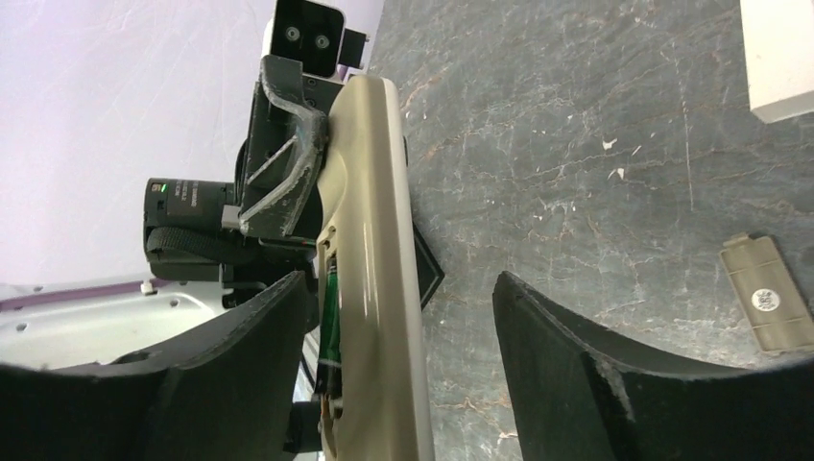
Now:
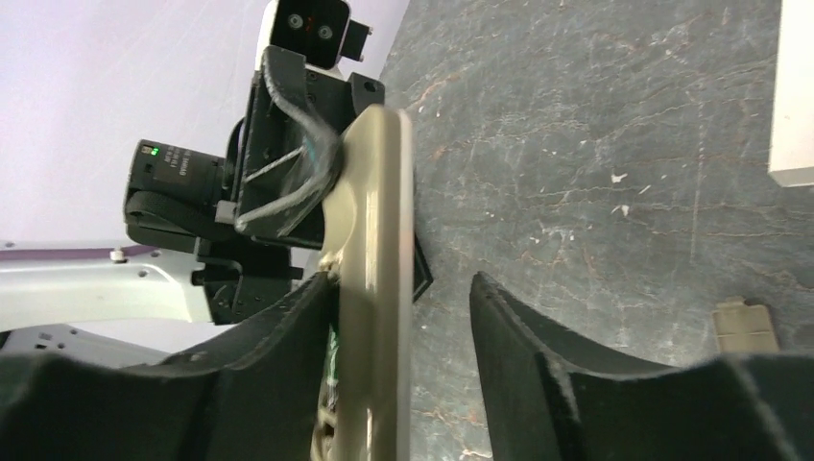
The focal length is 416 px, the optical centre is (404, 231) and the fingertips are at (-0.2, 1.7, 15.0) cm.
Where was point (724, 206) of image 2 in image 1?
[714, 152]
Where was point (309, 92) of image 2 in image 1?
[309, 97]
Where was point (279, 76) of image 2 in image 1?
[276, 80]
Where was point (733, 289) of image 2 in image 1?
[736, 227]
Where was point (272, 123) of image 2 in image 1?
[272, 127]
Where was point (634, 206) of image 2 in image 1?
[628, 168]
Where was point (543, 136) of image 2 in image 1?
[531, 118]
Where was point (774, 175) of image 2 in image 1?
[756, 112]
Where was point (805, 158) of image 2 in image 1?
[783, 91]
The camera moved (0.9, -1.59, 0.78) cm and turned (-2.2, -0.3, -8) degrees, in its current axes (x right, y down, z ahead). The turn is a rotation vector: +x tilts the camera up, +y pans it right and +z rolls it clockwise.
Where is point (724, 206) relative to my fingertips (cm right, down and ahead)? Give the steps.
Match in image 1: (714, 152)
Lens distortion: small
With the camera's turn undone = (714, 152) rotated by (2.2, 0.3, 8) degrees = (728, 180)
Shift in y = 180 - 206 = -26 px
Pixels from centre = 180 - 231 = -51 px
Depth = (focal length * move down - pixels from centre * move ahead) / shift = (416 * (-1.59) - (-51) * 0.78) / (-26) = (-661.44 - (-39.78)) / (-26) = -621.66 / (-26) = 23.9 cm
Right of the camera ≈ 18.6 cm
Down from the camera ≈ -1.4 cm
From the fingertips = (right, down, depth) - fingertips = (18.6, -1.4, 23.9) - (-0.2, 1.7, 15.0) = (18.8, -3.1, 8.9) cm
Between the fingers? no
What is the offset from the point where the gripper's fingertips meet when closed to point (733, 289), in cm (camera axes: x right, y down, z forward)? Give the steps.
Match in image 1: (736, 227)
Lens distortion: small
With the camera's turn undone = (736, 227) rotated by (2.2, 0.3, 8) degrees = (738, 258)
Shift in y = 258 - 289 = -31 px
Pixels from centre = 258 - 231 = 27 px
Depth = (focal length * move down - pixels from centre * move ahead) / shift = (416 * (-1.59) - 27 * 0.78) / (-31) = (-661.44 - 21.06) / (-31) = -682.5 / (-31) = 22.0 cm
Right of the camera ≈ 17.6 cm
Down from the camera ≈ 3.1 cm
From the fingertips = (right, down, depth) - fingertips = (17.6, 3.1, 22.0) - (-0.2, 1.7, 15.0) = (17.8, 1.4, 7.0) cm
Between the fingers? no
